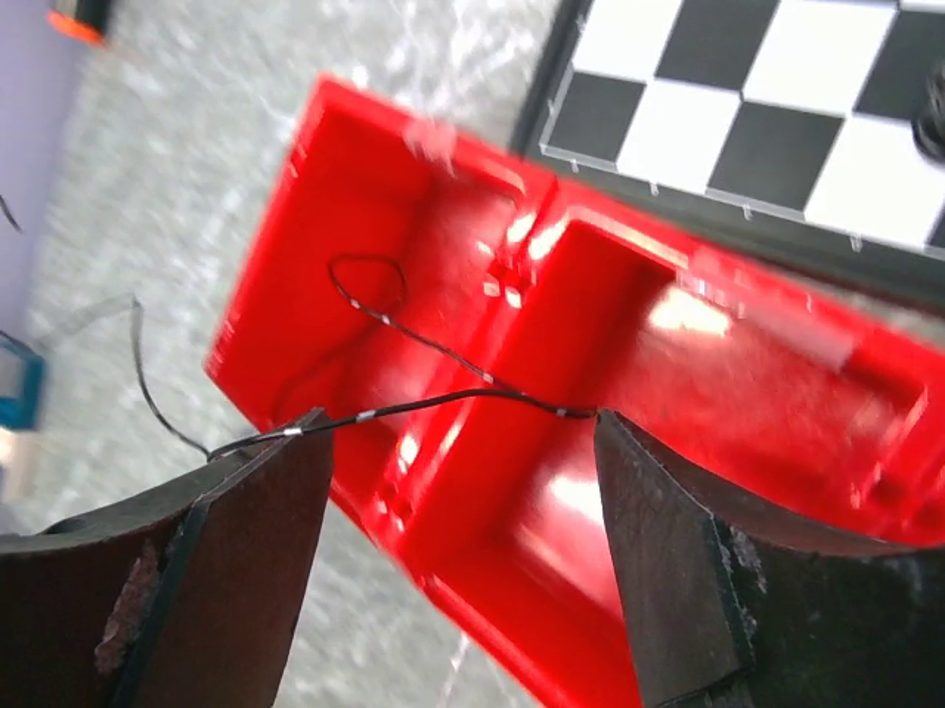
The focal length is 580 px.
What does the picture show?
Two dark gripper fingers hold a thin black wire above red open bins, beside a black-and-white checkered board.

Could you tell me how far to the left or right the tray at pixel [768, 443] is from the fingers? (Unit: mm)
It's 112 millimetres to the right.

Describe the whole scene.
A gripper with two dark fingers reaches in from the bottom of the view, with a thin black wire with pale marks running between them. Below it are glossy red open bins on a mottled grey surface. A black-and-white checkered board with a dark border is at the upper right, and some blurry objects are at the left edge.

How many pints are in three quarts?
There are six pints in three quarts.

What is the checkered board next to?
The red bins

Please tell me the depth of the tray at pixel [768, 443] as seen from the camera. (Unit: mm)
216 millimetres or so.

